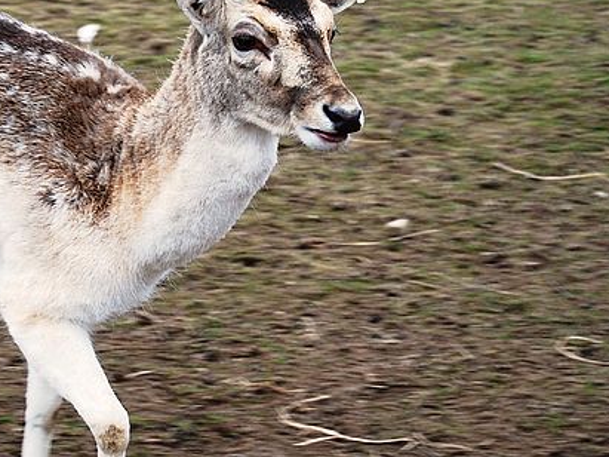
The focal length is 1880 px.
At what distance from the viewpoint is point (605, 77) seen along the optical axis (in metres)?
7.97

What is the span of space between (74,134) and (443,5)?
4.04 m

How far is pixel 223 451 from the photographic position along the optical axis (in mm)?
5458

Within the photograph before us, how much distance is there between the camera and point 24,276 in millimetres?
4710

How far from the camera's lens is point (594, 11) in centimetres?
863

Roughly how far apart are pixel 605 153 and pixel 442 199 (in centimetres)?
77

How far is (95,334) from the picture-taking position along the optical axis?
20.3 ft

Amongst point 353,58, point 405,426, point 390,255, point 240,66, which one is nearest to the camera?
point 240,66

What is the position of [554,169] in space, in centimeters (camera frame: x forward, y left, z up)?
(724, -95, 22)

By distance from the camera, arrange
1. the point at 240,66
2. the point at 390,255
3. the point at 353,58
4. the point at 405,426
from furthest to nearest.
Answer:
the point at 353,58, the point at 390,255, the point at 405,426, the point at 240,66

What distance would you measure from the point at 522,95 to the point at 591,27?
84cm

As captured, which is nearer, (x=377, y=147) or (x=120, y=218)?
(x=120, y=218)

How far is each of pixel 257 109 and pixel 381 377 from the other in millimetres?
1529

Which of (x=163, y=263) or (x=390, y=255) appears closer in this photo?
(x=163, y=263)

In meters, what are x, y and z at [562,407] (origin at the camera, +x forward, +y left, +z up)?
(5.70, -0.77, -0.53)

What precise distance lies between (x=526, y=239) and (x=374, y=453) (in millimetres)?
1543

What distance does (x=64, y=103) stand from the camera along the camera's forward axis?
499 centimetres

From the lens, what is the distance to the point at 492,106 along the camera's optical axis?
7.69 m

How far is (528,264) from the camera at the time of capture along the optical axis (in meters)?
6.58

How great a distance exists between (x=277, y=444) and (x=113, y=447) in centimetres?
99

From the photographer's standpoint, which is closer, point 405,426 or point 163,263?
point 163,263

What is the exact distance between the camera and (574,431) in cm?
557

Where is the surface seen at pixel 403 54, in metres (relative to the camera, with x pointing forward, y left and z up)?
(8.13, -0.43, 0.75)
